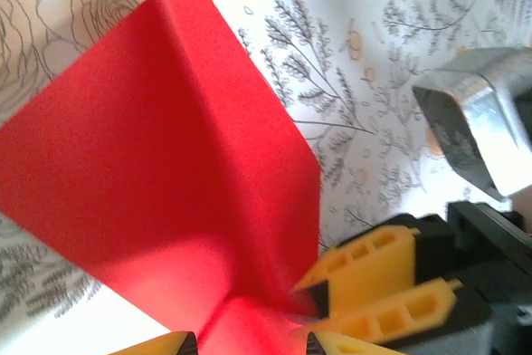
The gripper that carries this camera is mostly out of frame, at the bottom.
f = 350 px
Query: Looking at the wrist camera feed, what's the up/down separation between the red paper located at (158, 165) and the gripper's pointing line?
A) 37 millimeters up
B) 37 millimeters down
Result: A
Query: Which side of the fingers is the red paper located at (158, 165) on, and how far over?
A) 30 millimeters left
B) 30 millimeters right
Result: A
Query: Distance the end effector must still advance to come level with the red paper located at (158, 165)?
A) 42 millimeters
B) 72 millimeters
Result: A
